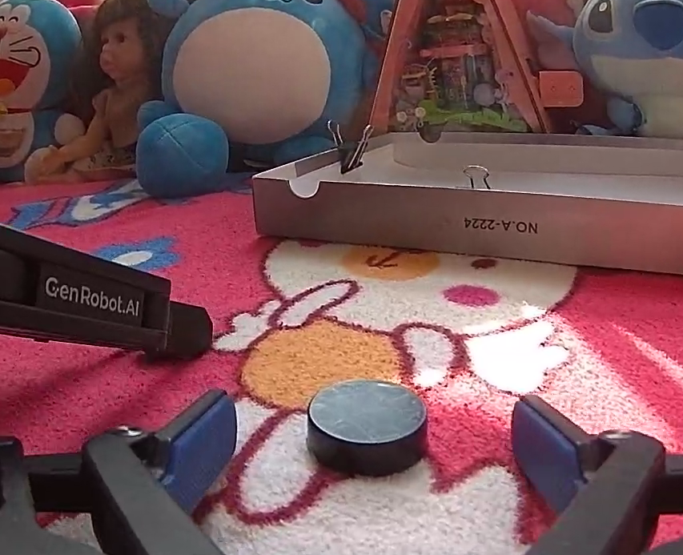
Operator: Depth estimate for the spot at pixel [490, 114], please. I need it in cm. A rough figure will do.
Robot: 50cm.
